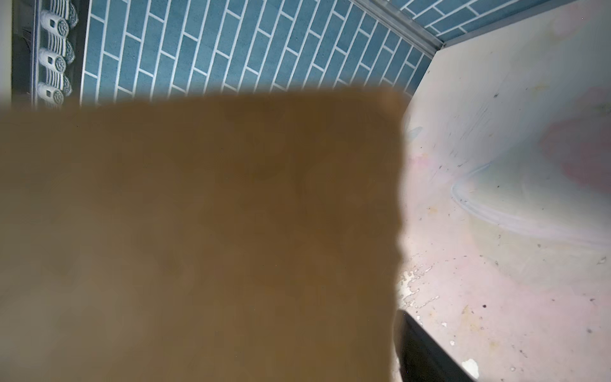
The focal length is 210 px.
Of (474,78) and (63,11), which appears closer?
(474,78)

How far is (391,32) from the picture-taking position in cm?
60.9

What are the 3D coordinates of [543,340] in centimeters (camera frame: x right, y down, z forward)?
(24.0, 13.5, 22.1)

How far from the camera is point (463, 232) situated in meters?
0.34

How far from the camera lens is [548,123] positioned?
28.4cm

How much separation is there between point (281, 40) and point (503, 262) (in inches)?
25.91

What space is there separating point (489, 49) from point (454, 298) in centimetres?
44.2

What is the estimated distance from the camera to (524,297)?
0.24 meters

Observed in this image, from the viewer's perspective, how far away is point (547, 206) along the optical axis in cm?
25.5

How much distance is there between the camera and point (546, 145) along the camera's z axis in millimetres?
277

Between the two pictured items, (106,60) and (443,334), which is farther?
(106,60)

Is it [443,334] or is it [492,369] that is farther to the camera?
[443,334]

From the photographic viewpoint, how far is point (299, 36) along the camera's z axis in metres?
0.59

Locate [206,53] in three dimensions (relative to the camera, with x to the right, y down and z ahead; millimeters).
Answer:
(-280, -365, 575)

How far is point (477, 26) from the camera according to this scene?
1.624ft

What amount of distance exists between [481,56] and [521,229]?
0.35 m

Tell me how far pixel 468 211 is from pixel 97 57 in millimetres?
894

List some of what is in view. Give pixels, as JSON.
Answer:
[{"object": "cardboard", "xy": [198, 231]}]
